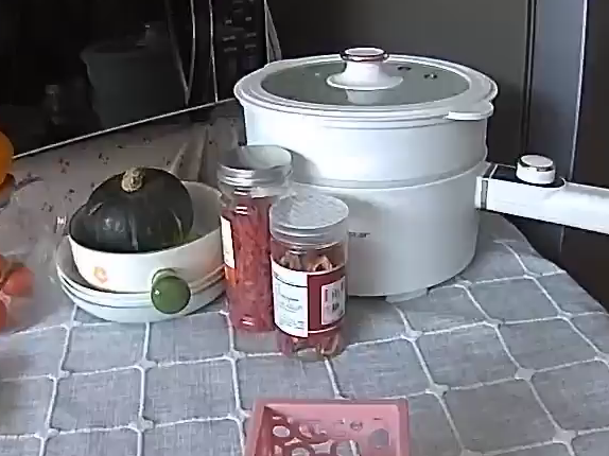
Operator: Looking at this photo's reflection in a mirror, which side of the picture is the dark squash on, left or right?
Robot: right
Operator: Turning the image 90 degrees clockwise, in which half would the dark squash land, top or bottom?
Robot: top
